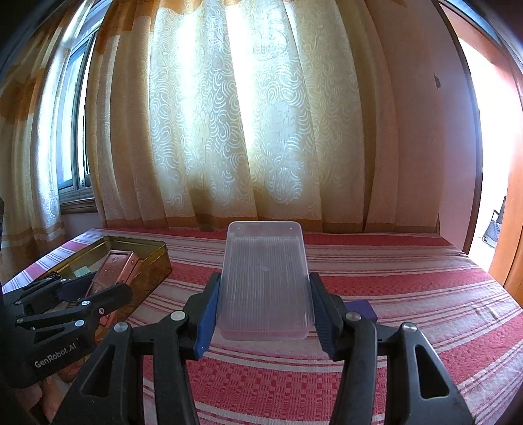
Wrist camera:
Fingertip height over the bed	4.1 inches
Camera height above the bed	7.2 inches
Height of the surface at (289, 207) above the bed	2.5 inches
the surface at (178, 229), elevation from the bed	0.0 inches
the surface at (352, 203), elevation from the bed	3.1 inches
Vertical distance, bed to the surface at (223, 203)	3.0 inches
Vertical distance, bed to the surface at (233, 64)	16.4 inches
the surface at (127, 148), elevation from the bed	9.9 inches
